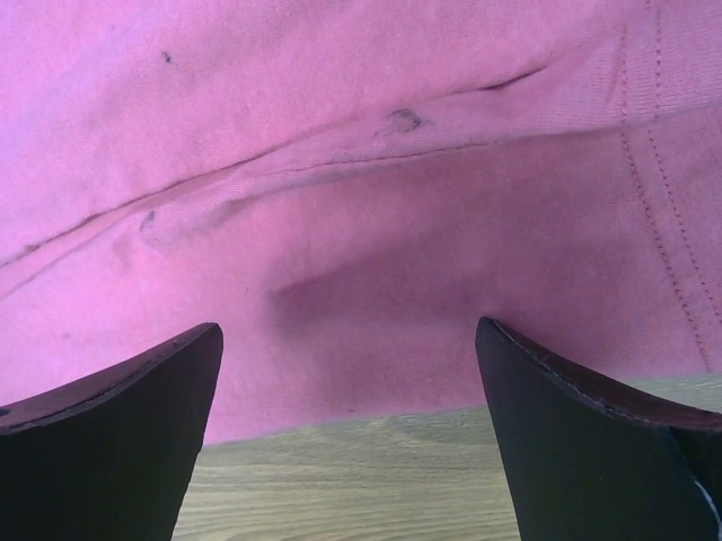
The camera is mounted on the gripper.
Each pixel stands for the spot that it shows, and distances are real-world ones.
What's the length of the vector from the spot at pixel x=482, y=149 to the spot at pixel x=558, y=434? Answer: 84mm
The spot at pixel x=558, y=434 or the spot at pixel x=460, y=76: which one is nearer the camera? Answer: the spot at pixel x=558, y=434
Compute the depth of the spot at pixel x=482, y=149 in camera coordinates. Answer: 135mm
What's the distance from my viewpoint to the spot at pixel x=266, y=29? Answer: 144mm
